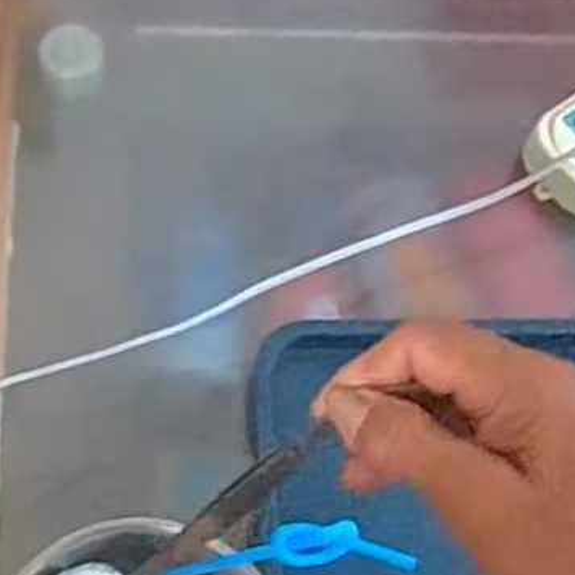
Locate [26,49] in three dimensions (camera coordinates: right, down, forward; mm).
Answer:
(-188, -171, 769)

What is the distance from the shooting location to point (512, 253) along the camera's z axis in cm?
79.5

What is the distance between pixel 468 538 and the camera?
0.344 meters

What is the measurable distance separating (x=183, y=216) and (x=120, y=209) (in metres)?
0.046

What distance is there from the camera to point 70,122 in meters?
0.769

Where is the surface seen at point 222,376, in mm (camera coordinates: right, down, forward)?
(-47, 65, 774)

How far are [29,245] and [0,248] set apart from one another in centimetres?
3.7

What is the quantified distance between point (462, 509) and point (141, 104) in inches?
19.89

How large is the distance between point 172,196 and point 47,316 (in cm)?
12.6

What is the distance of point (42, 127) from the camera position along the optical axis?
2.507ft

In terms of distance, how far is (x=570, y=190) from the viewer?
734 millimetres

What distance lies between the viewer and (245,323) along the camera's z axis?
798 mm

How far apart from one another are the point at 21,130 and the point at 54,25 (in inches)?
3.24

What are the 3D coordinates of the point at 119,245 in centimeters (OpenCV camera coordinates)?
(-12.2, -3.0, 76.9)

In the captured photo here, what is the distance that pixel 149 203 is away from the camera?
30.53 inches

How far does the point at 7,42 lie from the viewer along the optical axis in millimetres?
766

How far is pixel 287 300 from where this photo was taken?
2.637 feet
